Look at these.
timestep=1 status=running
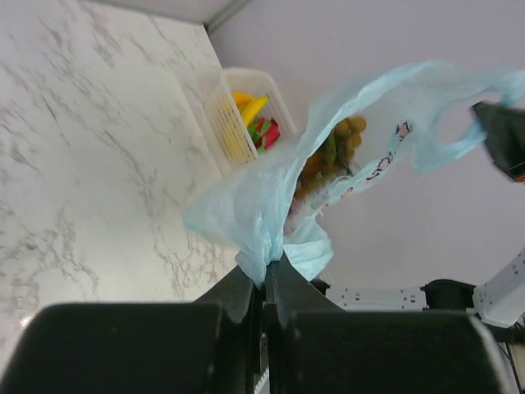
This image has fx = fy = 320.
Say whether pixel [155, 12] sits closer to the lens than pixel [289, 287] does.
No
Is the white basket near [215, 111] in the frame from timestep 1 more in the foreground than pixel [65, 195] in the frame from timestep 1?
No
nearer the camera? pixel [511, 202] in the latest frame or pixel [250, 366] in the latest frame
Pixel [250, 366] in the latest frame
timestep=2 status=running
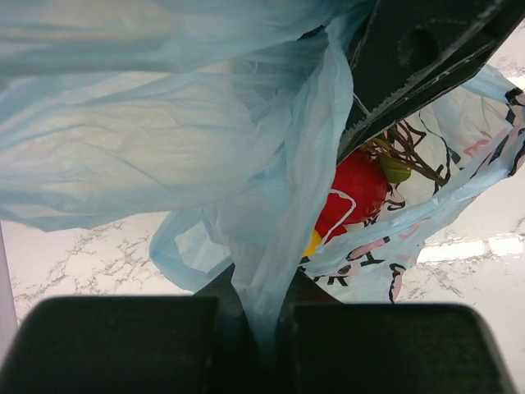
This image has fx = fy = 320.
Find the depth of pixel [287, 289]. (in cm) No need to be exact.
8 cm
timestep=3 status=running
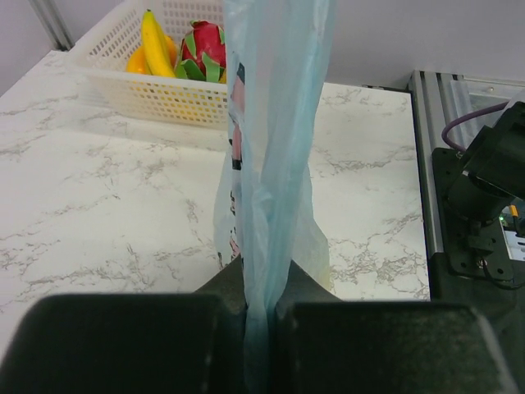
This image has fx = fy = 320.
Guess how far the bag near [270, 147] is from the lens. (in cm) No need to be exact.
8 cm
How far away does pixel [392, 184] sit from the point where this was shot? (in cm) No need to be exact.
45 cm
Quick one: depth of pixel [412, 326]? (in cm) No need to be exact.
3 cm
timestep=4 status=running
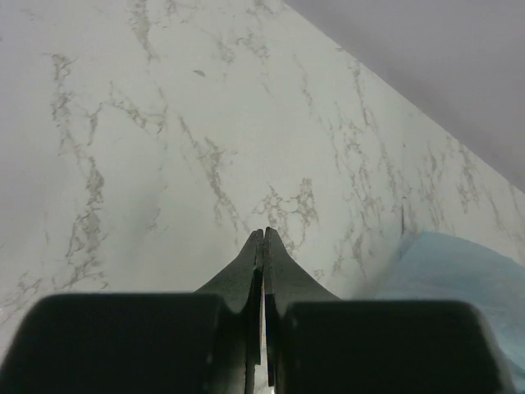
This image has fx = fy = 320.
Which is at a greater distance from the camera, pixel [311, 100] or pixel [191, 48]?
Pixel [311, 100]
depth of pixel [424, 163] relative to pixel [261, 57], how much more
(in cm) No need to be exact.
12 cm
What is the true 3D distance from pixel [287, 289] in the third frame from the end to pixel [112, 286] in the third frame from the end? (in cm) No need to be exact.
43 cm
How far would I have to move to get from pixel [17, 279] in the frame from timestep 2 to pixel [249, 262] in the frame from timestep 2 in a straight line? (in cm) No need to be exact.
53 cm
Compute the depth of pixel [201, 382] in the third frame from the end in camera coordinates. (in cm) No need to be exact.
3 cm
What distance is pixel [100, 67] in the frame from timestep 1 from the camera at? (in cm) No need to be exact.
59 cm
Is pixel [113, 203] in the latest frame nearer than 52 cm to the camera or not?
Yes
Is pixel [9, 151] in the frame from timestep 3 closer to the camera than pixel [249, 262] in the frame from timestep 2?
No
